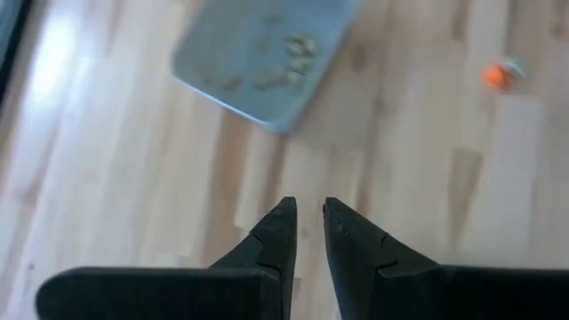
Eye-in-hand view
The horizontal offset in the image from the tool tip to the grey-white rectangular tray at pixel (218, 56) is 96 mm to the left.
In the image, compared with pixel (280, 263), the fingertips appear higher.
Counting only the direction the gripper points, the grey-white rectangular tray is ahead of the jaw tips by 283 mm.
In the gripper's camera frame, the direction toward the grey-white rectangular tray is up.
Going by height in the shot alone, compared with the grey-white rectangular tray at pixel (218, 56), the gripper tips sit lower.
